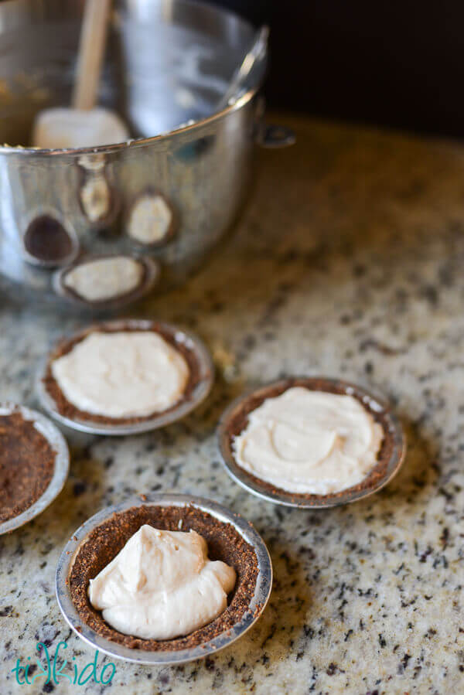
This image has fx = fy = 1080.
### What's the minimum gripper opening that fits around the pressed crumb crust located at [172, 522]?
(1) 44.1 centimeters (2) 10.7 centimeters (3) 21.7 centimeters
2

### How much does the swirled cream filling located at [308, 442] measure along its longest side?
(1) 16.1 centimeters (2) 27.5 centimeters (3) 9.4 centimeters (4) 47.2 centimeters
3

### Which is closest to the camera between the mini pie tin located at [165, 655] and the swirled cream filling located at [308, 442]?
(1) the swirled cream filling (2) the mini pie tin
2

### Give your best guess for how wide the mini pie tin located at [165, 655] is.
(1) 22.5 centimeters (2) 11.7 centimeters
2

